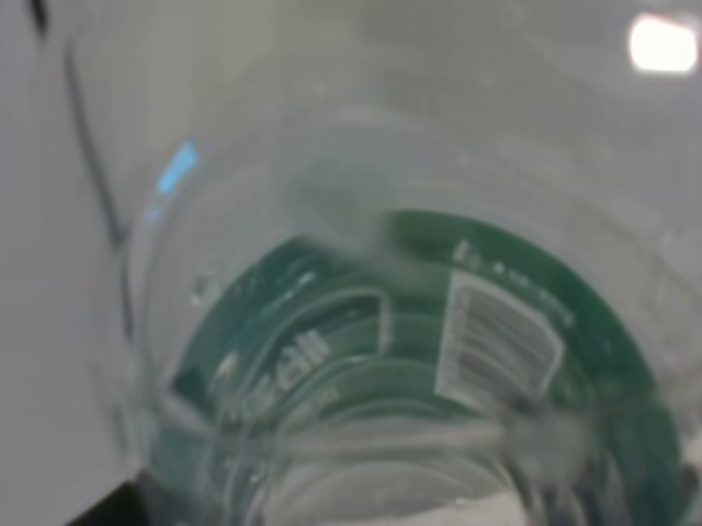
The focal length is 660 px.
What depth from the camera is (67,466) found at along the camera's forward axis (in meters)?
0.29

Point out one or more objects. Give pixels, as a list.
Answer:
- bottle (416, 363)

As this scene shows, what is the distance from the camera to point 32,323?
0.900ft

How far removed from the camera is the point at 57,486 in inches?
11.63

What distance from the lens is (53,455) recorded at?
29.1 centimetres

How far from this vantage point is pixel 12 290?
0.27 m

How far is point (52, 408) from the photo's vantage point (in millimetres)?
284

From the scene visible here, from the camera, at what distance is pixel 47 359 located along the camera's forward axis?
0.919ft

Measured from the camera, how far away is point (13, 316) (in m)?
0.27
